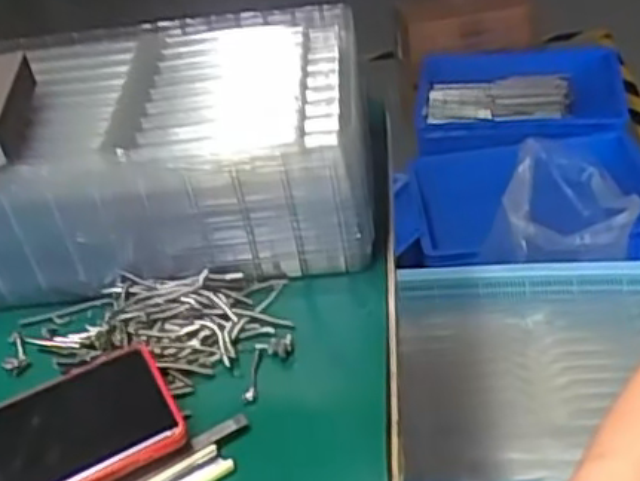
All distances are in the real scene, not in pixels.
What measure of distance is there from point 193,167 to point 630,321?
0.515m

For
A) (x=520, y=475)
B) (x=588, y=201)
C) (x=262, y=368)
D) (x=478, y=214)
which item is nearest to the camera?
(x=262, y=368)

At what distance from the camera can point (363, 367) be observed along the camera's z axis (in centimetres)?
48.7

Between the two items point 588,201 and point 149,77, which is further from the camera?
point 588,201

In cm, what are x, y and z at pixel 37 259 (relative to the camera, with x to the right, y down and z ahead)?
(-17.2, 1.1, 52.5)

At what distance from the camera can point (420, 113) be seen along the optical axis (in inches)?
67.42

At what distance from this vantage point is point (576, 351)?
2.674 feet

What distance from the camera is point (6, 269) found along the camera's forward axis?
530 millimetres

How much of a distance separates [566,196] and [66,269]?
892mm

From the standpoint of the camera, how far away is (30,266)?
529 mm

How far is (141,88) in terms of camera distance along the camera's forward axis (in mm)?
539

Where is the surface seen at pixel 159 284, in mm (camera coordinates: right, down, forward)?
(-98, 27, 526)

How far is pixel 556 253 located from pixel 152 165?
0.736m

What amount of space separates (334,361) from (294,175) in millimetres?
108

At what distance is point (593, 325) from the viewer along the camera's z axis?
0.833m

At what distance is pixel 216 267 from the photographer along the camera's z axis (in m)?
0.535

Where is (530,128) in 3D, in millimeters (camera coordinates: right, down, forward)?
(371, -197, 1542)

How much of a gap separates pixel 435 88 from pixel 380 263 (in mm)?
1260

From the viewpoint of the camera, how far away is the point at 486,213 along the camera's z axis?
1.511 metres

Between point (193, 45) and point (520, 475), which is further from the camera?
point (520, 475)

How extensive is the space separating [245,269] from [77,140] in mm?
125

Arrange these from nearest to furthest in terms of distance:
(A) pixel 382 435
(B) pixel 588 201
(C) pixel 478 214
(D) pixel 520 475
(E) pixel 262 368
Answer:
(A) pixel 382 435 → (E) pixel 262 368 → (D) pixel 520 475 → (B) pixel 588 201 → (C) pixel 478 214
